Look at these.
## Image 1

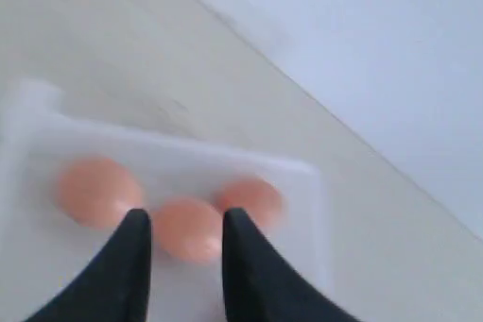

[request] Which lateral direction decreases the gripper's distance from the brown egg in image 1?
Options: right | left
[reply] left
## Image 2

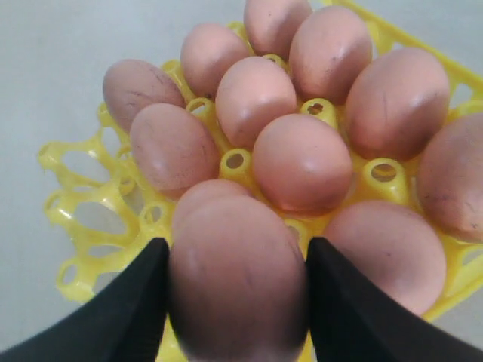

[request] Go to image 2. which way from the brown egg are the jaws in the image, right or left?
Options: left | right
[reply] left
